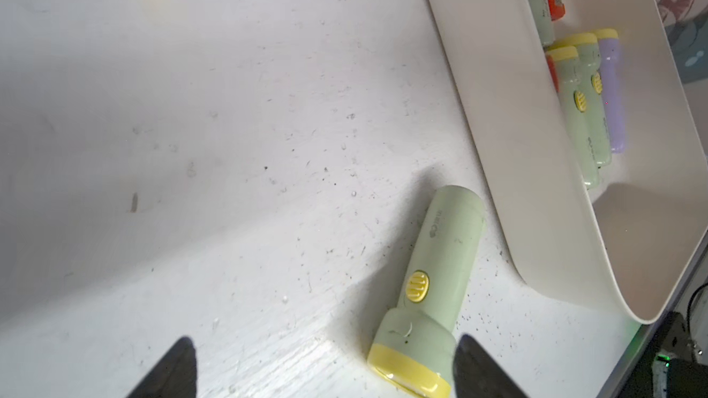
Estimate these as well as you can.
Which side of the cream storage box @ (467,25) would you tap to send it away from the middle of the picture, right or left?
a: left
b: right
Answer:
a
If the gripper slid straight sideways into the pale green flashlight, which side of the pale green flashlight, as the camera sees it, would not take the hit, right or left?
a: right
b: left
Answer:
a
Should someone push the pale green flashlight leftward, as the camera sees it, to bring it within the gripper's reach?
a: no
b: yes
Answer:
b
Suppose a fan blew on the cream storage box @ (467,25) from the side that faces away from the centre of the picture. Which way would it get pushed, right or left?
a: right
b: left
Answer:
b
